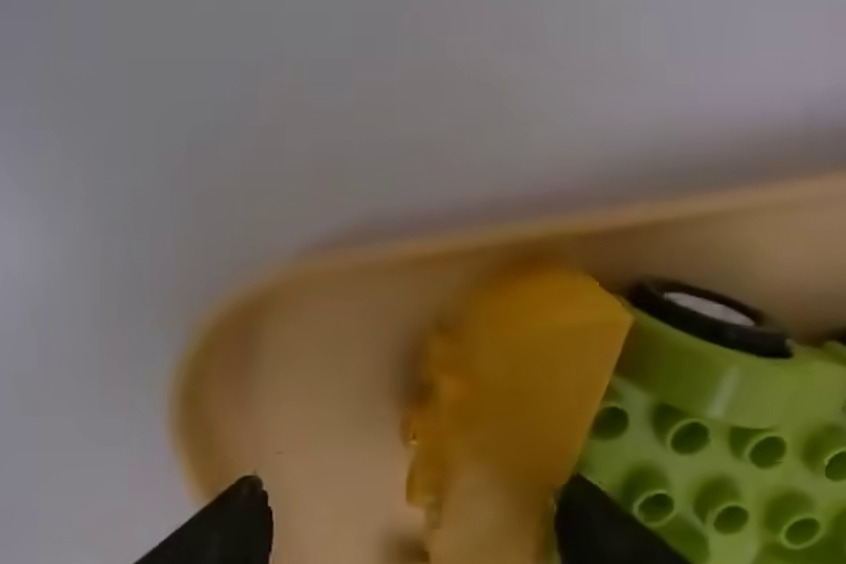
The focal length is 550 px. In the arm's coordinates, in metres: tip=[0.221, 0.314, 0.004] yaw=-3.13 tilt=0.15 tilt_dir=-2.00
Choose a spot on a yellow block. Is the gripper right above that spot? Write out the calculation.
Yellow block: pixel (517, 415)
Where the gripper would land: (406, 458)
Error right in the image ~ 0.018 m
Error up in the image ~ 0.017 m
Image right, in the arm's axes = (cos(yaw), sin(yaw)) = (cos(-3.13), sin(-3.13)) = (-1.000, -0.012)
Image up, in the arm's axes = (-sin(yaw), cos(yaw)) = (0.012, -1.000)
Move = error right * image right + error up * image up = 0.018 * (-1.000, -0.012) + 0.017 * (0.012, -1.000) = (-0.018, -0.017) m
New position = tip + move = (0.221, 0.314) + (-0.018, -0.017) = (0.203, 0.297) m
Length of the move = sqrt((-0.018)**2 + (-0.017)**2) = 0.025 m
Lined up (within 0.02 m)? 0.025 >= 0.02, so no
